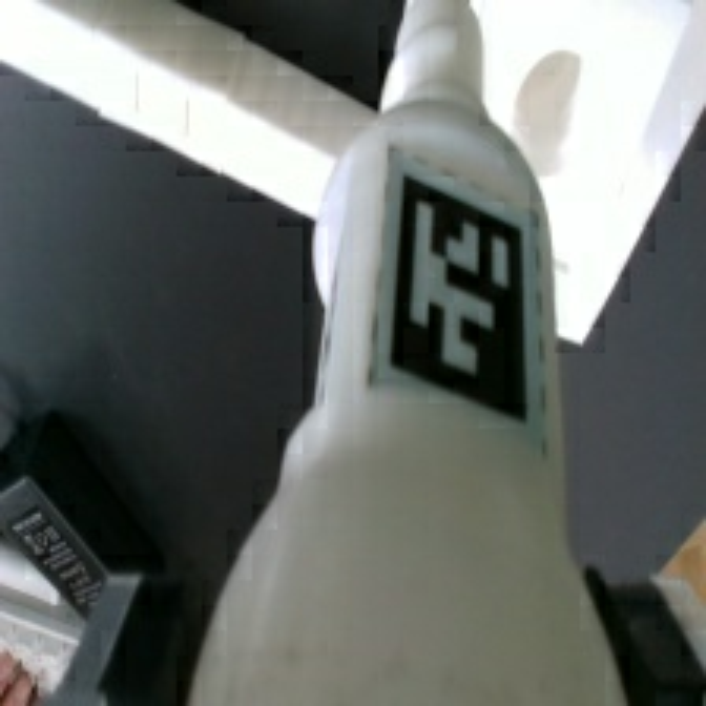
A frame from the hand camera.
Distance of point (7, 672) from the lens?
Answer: 42.2 cm.
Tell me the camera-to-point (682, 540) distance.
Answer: 33.9 cm.
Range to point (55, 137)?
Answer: 24.7 cm.
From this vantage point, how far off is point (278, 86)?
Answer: 21.1 cm.
